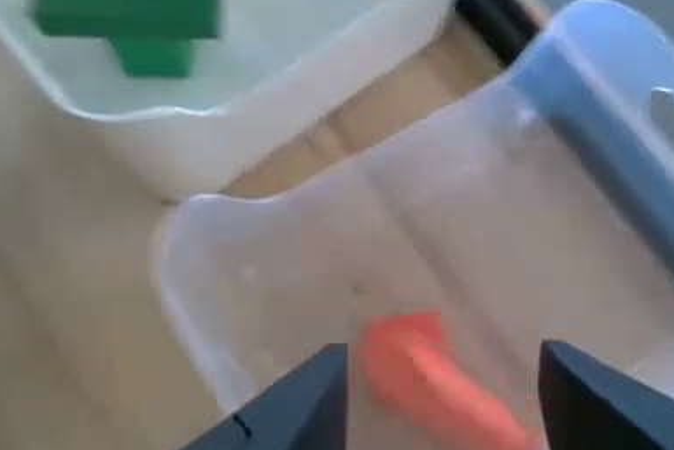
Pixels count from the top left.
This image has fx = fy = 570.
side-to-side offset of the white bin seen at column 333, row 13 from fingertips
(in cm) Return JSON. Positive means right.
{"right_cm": -4.4}
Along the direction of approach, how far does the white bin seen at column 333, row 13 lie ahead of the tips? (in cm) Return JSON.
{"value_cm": 23.7}
